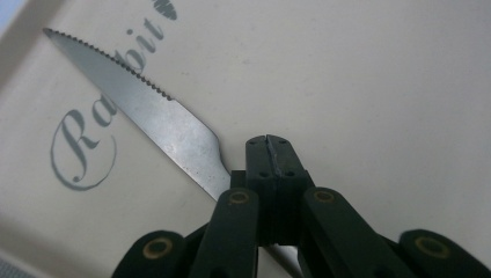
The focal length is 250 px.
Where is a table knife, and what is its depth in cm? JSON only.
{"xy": [156, 124], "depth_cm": 11.5}
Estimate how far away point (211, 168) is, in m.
0.11
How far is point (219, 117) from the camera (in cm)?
11.7
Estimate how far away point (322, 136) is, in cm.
11.7
